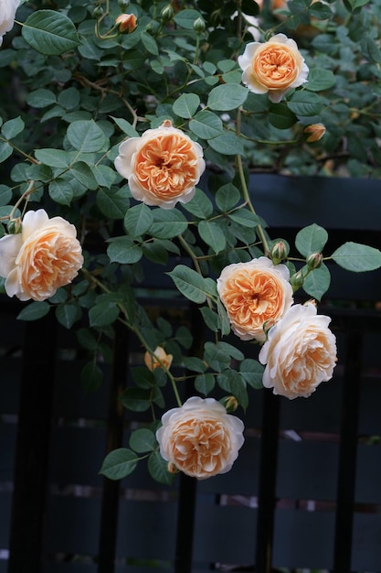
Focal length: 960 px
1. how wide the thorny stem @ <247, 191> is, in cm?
0.4 centimetres
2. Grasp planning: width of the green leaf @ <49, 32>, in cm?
4.1 centimetres
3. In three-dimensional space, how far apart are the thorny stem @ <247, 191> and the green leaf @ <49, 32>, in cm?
25.5 centimetres
